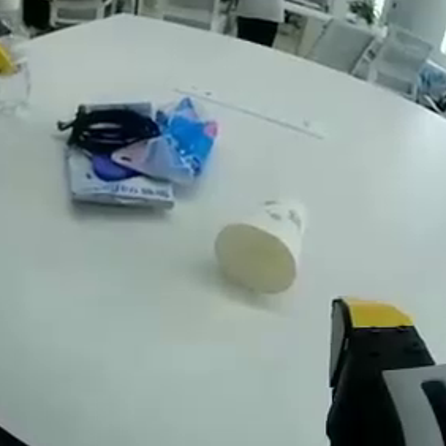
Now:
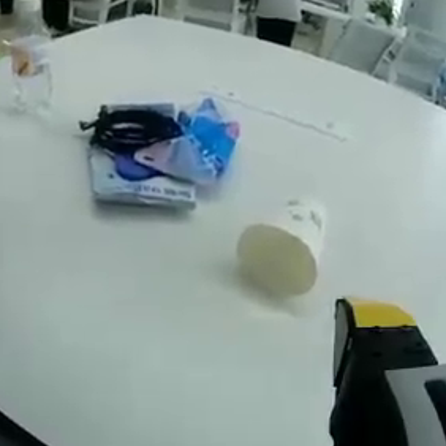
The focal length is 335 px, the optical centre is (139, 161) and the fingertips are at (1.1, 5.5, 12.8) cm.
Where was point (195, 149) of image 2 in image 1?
[172, 149]
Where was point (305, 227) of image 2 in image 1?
[284, 226]
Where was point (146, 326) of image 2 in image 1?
[125, 326]
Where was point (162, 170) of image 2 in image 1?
[139, 169]
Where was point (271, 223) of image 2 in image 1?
[249, 223]
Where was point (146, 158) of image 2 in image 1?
[123, 159]
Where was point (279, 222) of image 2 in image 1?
[257, 221]
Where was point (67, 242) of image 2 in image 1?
[45, 243]
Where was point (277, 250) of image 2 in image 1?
[255, 249]
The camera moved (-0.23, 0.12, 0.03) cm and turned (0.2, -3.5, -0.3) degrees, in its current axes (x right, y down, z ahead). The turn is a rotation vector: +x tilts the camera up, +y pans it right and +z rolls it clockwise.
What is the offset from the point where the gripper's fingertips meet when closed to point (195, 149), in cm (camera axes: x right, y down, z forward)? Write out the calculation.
Match in image 1: (172, 149)
Lens distortion: small
Corrected for the turn = (172, 149) rotated by (-0.2, 3.5, 0.3) degrees = (193, 150)
Shift in x = 193 − 195 = -2 px, too small to triangulate
Depth by eye ≈ 35.2 cm
Right of the camera = (x − centre x) × depth ÷ focal length = (195 − 139) × 35.2 ÷ 335 = 5.9 cm
Down from the camera = (y − centre y) × depth ÷ focal length = (149 − 161) × 35.2 ÷ 335 = -1.3 cm
From the fingertips = (right, down, depth) − fingertips = (5.9, -1.3, 35.2) − (1.1, 5.5, 12.8) = (4.8, -6.8, 22.4) cm
Between the fingers? no
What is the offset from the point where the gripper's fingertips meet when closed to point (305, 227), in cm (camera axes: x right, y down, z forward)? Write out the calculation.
Match in image 1: (284, 226)
Lens distortion: too large to triangulate
Depth by eye ≈ 24.6 cm
Right of the camera ≈ 13.5 cm
Down from the camera ≈ 5.4 cm
From the fingertips = (right, down, depth) − fingertips = (13.5, 5.4, 24.6) − (1.1, 5.5, 12.8) = (12.4, -0.1, 11.8) cm
Between the fingers? no
